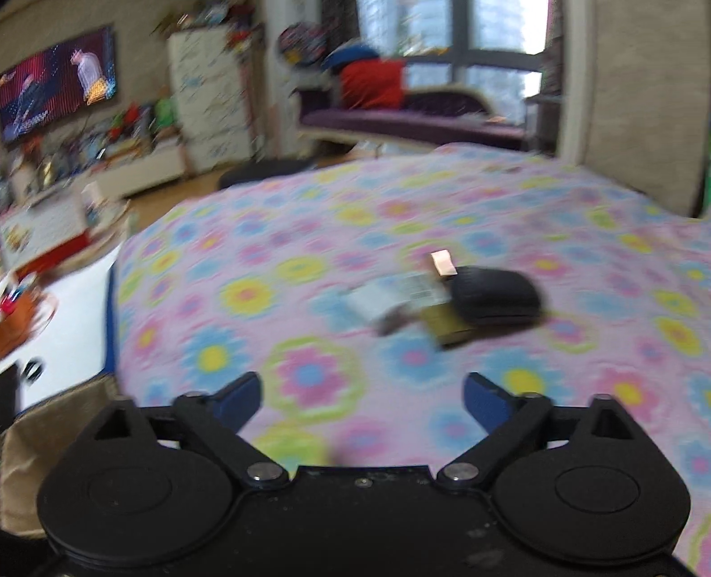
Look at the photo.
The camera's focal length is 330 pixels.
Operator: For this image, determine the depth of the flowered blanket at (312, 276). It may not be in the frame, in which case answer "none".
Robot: 0.32 metres from the camera.
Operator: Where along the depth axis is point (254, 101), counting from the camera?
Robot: 2.27 metres, roughly.
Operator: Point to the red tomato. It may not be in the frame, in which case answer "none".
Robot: none
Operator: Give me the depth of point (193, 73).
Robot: 2.00 metres or so.
